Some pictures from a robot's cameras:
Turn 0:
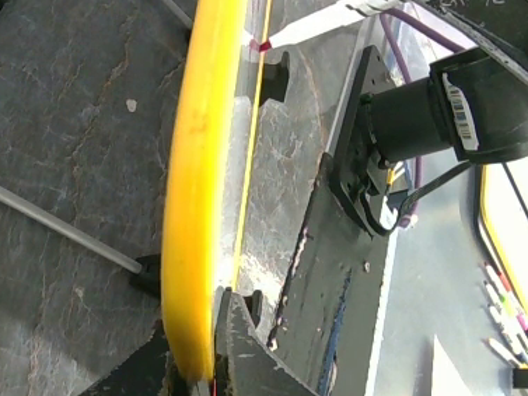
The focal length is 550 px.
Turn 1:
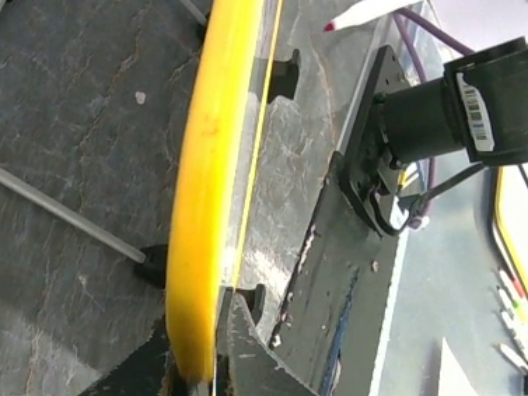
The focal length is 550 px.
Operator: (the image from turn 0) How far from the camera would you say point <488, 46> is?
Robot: 9.2in.
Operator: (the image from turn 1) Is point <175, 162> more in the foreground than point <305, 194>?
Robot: Yes.
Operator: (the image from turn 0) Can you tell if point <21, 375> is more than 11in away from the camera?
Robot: No.
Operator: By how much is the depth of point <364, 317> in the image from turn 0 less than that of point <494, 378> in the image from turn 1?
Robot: 9.1in.
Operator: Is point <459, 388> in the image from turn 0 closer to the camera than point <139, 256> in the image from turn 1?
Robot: No.
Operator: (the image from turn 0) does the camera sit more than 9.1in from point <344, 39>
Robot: Yes.
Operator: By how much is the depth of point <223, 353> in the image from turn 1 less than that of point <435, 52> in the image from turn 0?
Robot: 26.4in.
